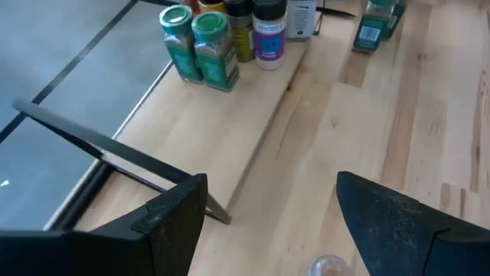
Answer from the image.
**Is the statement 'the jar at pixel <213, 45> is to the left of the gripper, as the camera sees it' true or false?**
True.

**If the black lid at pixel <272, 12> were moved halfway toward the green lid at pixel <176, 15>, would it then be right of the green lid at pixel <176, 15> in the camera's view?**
Yes.

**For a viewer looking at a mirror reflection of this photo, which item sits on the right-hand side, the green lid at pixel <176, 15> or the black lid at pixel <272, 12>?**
The green lid.

